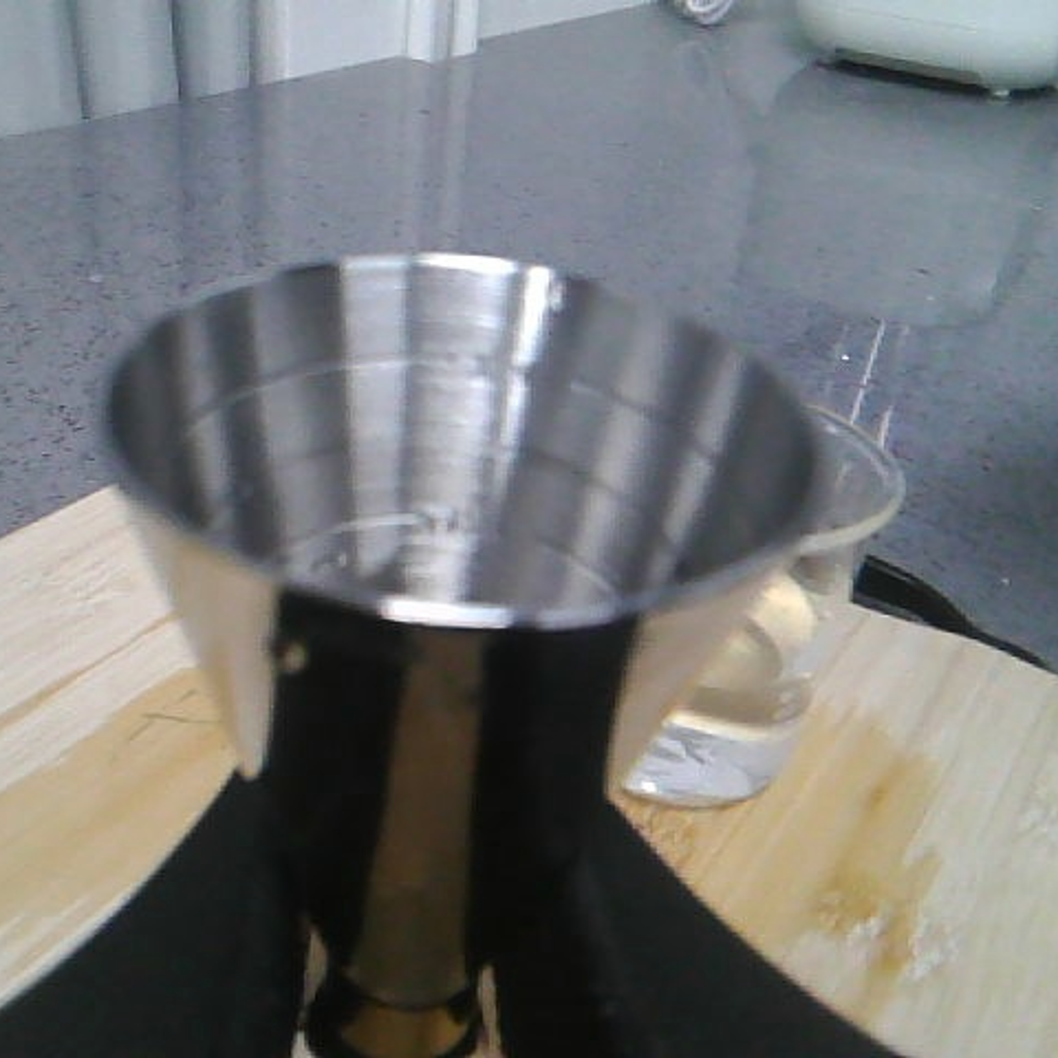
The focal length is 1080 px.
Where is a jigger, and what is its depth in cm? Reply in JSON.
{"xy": [463, 505], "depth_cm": 11.6}
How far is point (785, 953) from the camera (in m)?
0.172
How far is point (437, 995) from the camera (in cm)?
8.4
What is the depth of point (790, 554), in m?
0.078
